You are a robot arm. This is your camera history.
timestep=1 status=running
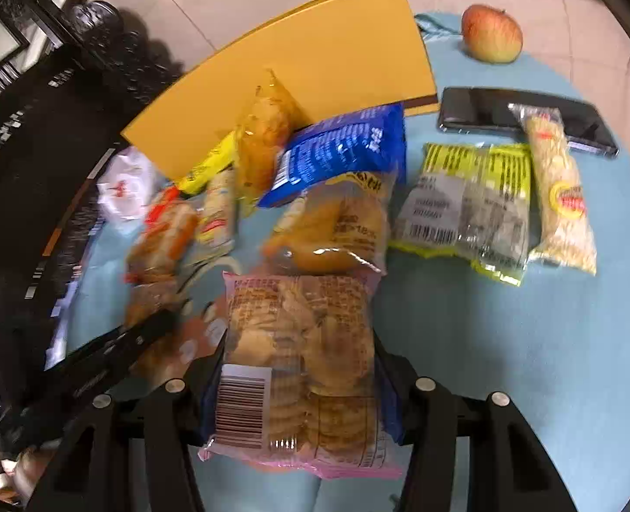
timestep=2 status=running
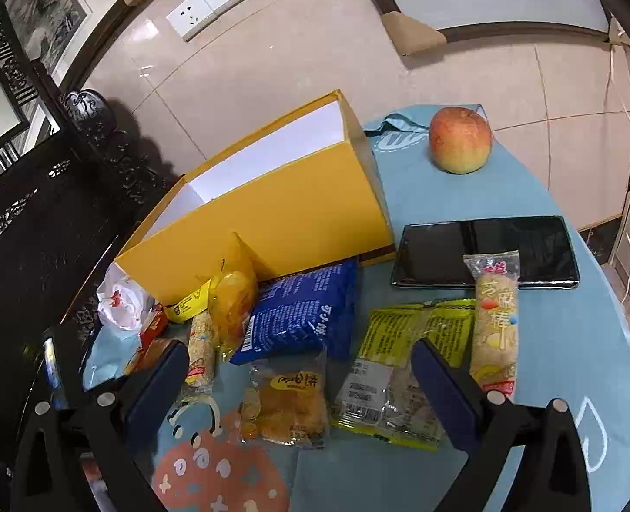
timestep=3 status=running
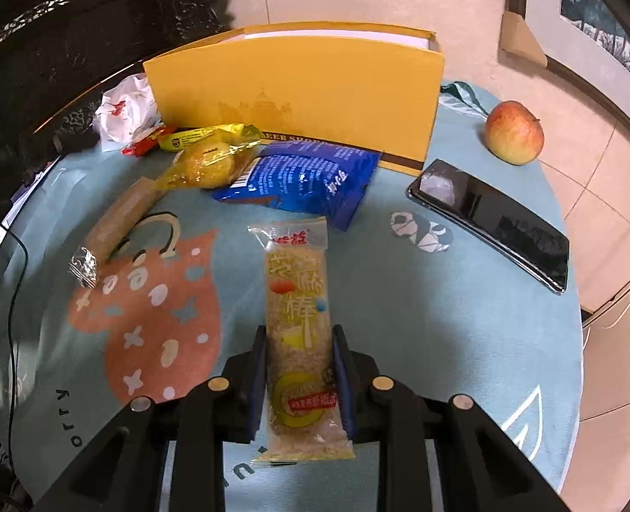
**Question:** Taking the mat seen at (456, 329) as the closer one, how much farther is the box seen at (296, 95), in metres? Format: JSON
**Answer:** {"answer_m": 0.062}

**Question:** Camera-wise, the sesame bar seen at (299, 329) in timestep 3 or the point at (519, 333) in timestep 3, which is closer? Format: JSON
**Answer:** {"answer": "sesame bar seen at (299, 329) in timestep 3"}

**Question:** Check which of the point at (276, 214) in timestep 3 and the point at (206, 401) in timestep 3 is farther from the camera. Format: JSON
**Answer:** {"answer": "point at (276, 214) in timestep 3"}

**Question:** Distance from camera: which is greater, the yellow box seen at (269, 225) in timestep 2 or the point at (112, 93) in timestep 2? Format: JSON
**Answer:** {"answer": "point at (112, 93) in timestep 2"}

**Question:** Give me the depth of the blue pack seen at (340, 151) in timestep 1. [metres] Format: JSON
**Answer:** {"answer_m": 0.163}

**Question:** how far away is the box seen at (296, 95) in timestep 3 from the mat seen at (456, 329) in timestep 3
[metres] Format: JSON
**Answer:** {"answer_m": 0.216}

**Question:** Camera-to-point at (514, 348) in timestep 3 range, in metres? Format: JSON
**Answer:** {"answer_m": 0.126}

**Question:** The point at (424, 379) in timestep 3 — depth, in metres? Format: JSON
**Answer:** {"answer_m": 0.124}

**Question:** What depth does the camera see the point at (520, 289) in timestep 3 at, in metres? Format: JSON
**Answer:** {"answer_m": 0.150}

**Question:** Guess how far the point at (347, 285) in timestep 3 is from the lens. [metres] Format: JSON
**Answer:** {"answer_m": 0.162}

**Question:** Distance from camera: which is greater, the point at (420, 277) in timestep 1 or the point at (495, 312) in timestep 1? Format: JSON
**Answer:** {"answer": "point at (420, 277) in timestep 1"}

